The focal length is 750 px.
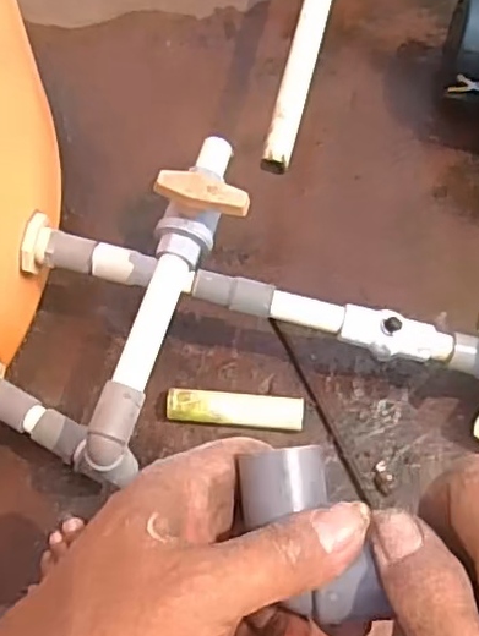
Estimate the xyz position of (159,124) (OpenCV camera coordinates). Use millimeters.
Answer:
(-96, -234, 910)

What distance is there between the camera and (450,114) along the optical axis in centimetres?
91.4

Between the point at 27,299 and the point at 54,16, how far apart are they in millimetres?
406

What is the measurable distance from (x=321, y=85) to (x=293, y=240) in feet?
0.694

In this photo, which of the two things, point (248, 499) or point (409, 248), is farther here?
point (409, 248)

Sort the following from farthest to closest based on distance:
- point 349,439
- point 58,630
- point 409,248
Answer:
point 409,248 → point 349,439 → point 58,630

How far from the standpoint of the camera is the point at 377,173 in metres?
0.878

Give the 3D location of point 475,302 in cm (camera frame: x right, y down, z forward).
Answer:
(25.6, -1.6, 81.9)

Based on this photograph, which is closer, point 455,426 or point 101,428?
point 101,428

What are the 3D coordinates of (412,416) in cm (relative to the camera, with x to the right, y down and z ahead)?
(17.8, 10.2, 77.4)

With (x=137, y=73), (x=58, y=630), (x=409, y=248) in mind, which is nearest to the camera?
(x=58, y=630)

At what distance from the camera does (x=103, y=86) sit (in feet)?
3.025

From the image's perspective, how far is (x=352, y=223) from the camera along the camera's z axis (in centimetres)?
85.6

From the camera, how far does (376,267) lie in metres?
0.832

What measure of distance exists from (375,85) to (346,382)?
0.380 meters

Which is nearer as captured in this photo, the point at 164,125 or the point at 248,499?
the point at 248,499

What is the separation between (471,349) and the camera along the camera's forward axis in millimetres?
704

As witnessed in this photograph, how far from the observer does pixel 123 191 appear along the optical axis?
87.4 centimetres

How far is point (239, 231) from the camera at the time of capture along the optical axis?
849 millimetres

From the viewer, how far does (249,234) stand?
85.0cm

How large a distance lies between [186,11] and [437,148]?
364 mm

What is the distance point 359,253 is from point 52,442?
1.291 ft

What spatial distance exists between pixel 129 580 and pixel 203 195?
406 mm
